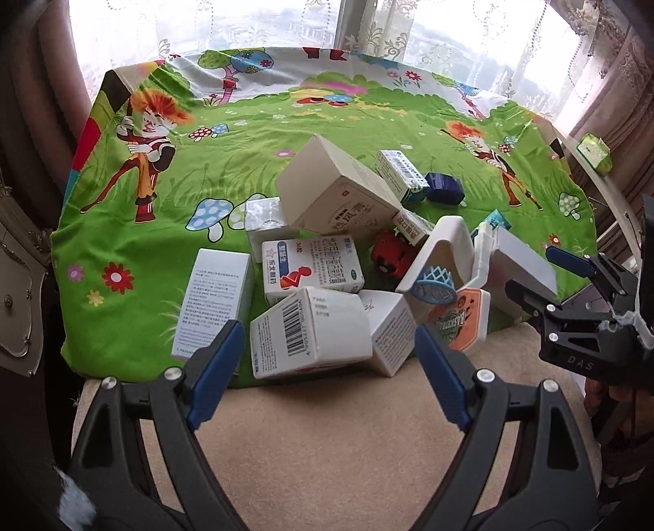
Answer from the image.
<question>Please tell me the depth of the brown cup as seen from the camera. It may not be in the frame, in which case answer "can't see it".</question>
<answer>can't see it</answer>
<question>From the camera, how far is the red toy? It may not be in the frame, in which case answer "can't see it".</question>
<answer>The depth at the red toy is 20.0 cm.</answer>
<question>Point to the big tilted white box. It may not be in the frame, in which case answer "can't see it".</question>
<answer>(334, 191)</answer>
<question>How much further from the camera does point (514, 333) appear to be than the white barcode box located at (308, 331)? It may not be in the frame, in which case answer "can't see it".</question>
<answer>The extra depth of point (514, 333) over the white barcode box located at (308, 331) is 7.8 cm.</answer>
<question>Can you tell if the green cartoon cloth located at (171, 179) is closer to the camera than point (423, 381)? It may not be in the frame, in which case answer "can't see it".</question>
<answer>no</answer>
